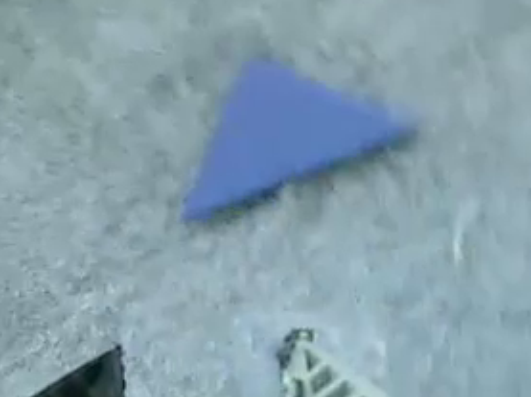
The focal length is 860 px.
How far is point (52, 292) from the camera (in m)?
0.253
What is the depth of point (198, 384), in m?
0.252
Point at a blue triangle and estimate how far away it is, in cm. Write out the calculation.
Position in the image: (284, 129)
Edge pixels: (255, 63), (300, 177)
Apparent span = √((300 - 255)² + (177 - 63)²) = 123 px
True span ≈ 3.2 cm
Distance = focal length · true span / apparent span = 860 · 3.2 / 123 = 22.4 cm
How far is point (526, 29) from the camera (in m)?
0.212
